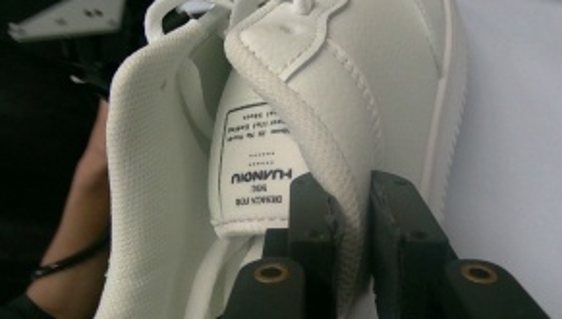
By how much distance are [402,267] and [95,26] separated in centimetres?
32.2

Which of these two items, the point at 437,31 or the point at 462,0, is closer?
the point at 437,31

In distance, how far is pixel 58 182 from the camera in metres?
1.358

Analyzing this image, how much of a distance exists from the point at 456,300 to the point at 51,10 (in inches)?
14.08

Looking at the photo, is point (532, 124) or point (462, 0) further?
point (462, 0)

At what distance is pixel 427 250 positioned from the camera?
7.3 centimetres

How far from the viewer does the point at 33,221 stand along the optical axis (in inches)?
54.92

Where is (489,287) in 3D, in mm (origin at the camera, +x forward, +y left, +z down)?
(63, -33, 20)

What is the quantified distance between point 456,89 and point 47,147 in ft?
4.418

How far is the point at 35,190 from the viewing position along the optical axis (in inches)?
52.76

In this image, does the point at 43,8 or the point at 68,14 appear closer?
the point at 68,14

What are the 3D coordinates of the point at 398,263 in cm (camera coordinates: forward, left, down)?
(7.4, -2.2, 1.9)

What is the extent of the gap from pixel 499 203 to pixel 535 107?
0.167ft

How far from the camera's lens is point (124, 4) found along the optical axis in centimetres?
33.9

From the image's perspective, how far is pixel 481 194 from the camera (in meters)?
0.204

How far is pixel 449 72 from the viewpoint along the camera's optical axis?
17.2 cm

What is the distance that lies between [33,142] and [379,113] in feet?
4.461

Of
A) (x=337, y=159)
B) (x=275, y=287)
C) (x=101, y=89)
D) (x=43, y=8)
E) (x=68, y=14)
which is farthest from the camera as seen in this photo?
(x=43, y=8)

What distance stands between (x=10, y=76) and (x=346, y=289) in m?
1.308

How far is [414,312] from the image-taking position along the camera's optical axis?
0.074 m

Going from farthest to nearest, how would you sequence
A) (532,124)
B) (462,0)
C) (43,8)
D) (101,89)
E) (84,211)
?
(43,8), (84,211), (101,89), (462,0), (532,124)

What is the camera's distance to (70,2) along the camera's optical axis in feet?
1.096

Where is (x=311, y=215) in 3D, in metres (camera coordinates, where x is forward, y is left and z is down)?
(0.085, -0.006, 0.011)
